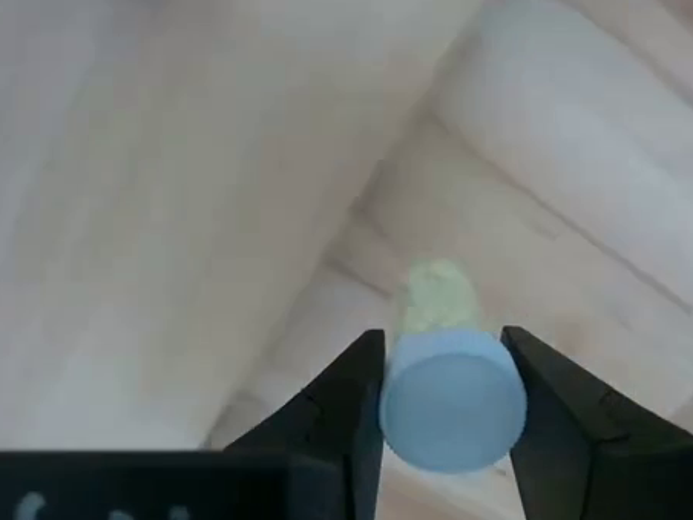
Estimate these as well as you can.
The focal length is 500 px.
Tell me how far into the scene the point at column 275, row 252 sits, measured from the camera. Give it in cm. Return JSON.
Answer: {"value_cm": 16.1}
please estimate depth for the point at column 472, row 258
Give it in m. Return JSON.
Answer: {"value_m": 0.202}
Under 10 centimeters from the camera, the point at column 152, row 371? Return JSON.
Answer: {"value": false}
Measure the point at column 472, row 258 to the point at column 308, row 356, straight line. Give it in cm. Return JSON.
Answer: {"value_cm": 8.5}
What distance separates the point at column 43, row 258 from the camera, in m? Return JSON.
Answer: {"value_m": 0.169}
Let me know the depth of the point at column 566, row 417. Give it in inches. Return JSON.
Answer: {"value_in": 2.6}
